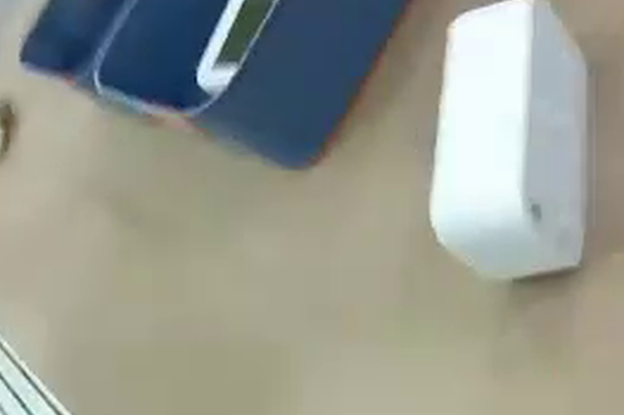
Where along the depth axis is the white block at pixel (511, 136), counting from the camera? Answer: Measured from the camera, the white block at pixel (511, 136) is 37.4cm away.
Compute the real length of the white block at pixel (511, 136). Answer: The length of the white block at pixel (511, 136) is about 13.9cm.
